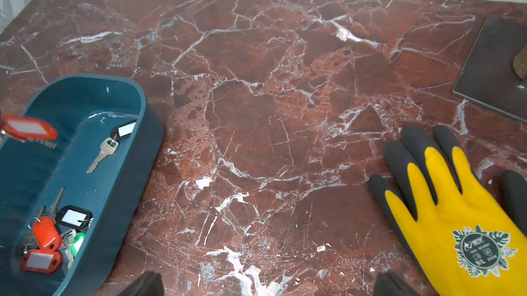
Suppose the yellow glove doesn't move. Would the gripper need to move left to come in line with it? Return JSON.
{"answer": false}
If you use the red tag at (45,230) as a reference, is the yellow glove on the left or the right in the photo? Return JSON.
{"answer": "right"}
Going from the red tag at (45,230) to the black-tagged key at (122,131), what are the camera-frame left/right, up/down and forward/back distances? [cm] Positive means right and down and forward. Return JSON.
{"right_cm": 6.7, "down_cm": -12.0, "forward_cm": 4.7}
